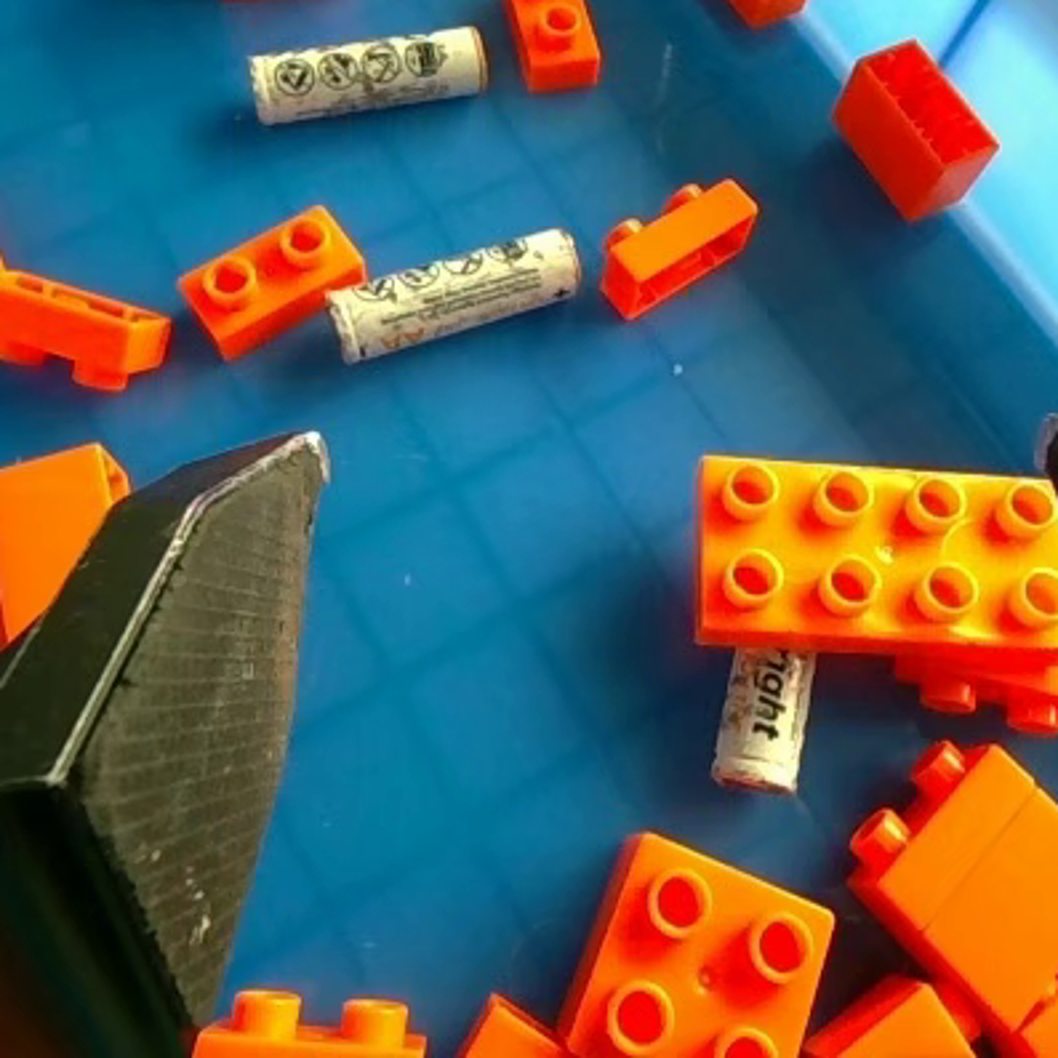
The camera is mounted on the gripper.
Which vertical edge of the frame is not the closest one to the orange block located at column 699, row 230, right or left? left
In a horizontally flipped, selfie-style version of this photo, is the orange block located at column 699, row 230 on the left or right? left
